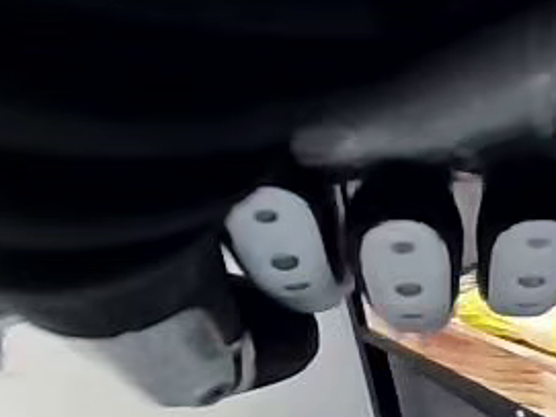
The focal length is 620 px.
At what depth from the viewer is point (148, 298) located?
0.274 feet

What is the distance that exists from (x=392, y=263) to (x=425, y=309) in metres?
0.012

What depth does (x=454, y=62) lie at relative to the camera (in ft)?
0.222

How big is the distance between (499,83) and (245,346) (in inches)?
2.25

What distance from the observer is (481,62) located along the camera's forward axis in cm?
6.6

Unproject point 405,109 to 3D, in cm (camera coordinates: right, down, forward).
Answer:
(1.4, -1.1, 7.2)

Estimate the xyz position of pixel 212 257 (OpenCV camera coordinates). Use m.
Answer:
(-0.009, 0.007, 0.086)

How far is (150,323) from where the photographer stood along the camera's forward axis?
3.47 inches

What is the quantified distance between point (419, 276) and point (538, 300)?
2.0 centimetres

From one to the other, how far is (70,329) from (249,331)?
0.085 ft

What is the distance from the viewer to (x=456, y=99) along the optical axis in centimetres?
6.9

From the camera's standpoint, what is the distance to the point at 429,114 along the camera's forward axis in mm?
71

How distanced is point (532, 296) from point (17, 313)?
0.070 meters

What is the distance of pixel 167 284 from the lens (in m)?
0.084

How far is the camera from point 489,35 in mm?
64

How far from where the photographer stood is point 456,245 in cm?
7.8

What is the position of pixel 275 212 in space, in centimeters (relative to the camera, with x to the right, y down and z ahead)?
(0.0, 0.1, 8.1)

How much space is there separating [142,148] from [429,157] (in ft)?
0.106
